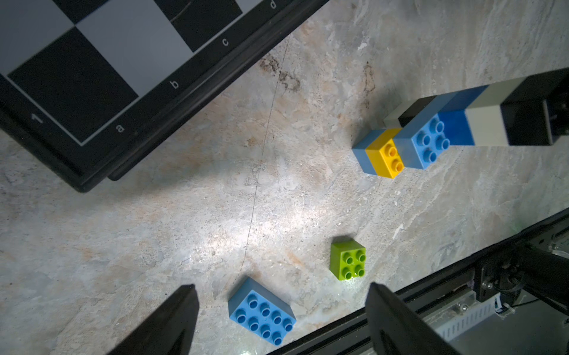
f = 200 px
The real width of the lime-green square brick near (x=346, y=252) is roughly 3.7 centimeters.
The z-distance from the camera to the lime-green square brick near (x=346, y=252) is 20.8 centimeters.
